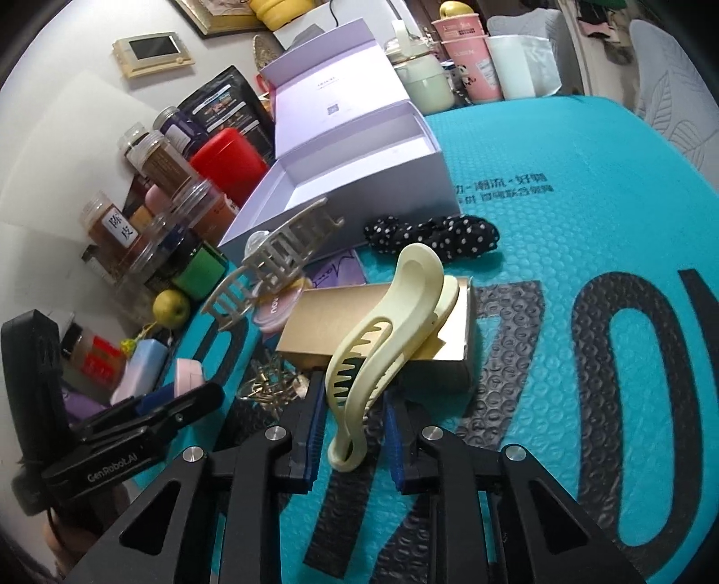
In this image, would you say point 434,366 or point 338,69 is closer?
point 434,366

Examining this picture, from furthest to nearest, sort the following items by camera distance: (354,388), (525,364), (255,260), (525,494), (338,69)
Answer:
(338,69)
(255,260)
(525,364)
(354,388)
(525,494)

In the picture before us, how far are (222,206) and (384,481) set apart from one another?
369mm

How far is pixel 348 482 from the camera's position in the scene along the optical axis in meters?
0.120

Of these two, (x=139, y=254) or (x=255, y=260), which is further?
(x=139, y=254)

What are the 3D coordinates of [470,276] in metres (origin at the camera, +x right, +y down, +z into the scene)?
(0.073, -0.019, 0.161)

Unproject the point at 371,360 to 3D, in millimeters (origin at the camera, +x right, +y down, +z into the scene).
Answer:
(6, 18, 91)

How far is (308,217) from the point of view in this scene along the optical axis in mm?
193

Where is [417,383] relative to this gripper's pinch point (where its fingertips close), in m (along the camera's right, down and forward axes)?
(0.030, 0.001, 0.000)

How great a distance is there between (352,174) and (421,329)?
0.304 metres

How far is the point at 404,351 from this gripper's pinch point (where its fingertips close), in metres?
0.045

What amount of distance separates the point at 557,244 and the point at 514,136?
0.609ft

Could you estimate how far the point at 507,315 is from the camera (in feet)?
0.444

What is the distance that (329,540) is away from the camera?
10.1 centimetres

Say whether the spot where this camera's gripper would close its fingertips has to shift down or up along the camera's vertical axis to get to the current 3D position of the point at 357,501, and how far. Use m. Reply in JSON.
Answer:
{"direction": "down", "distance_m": 0.059}

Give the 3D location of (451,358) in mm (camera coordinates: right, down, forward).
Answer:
(36, 19, 98)

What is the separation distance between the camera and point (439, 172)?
0.566 ft

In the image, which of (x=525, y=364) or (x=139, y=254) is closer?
(x=525, y=364)

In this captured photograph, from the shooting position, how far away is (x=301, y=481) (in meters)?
0.060

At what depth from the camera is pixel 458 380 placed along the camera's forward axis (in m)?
0.111

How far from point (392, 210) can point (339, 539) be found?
8.55 inches

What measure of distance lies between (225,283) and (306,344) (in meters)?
0.090

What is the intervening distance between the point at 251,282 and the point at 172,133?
0.365 m

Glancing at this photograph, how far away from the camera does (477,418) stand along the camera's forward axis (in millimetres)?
112

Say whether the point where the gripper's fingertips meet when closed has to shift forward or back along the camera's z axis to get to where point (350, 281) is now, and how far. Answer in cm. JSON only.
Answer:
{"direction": "forward", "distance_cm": 5.7}

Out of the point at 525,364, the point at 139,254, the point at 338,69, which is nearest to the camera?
the point at 525,364

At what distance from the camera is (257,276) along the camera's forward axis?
0.609 feet
